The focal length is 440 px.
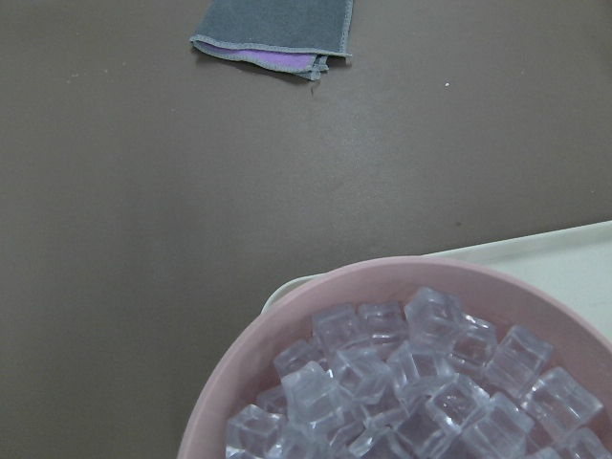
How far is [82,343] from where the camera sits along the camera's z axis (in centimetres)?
29.9

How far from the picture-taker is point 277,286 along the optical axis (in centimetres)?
30.6

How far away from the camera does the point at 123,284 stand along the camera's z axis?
12.33 inches

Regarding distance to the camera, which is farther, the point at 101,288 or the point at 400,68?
the point at 400,68

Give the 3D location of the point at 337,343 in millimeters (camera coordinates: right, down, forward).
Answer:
(15, 58, 220)

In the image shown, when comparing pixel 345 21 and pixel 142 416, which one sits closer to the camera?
pixel 142 416

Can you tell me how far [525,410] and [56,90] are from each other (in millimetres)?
420

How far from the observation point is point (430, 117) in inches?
13.83

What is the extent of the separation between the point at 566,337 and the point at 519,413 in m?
0.04

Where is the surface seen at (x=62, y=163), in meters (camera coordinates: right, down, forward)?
(-0.196, -0.051, 0.354)

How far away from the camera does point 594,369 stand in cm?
19.7

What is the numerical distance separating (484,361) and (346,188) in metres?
0.16

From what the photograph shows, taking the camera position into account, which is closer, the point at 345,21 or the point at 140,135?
the point at 140,135

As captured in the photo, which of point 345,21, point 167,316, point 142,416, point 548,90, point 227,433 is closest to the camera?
point 227,433

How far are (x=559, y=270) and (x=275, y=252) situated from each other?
19.3cm

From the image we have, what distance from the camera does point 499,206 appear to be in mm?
319

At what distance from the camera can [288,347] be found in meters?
0.23

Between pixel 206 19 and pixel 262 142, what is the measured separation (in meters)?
0.13

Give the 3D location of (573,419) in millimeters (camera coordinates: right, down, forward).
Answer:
(121, 87, 200)

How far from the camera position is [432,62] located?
14.64 inches

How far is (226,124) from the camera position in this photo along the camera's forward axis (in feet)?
1.18

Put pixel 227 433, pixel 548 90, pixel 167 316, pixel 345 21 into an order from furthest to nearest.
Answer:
1. pixel 345 21
2. pixel 548 90
3. pixel 167 316
4. pixel 227 433

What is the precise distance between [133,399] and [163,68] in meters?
0.27
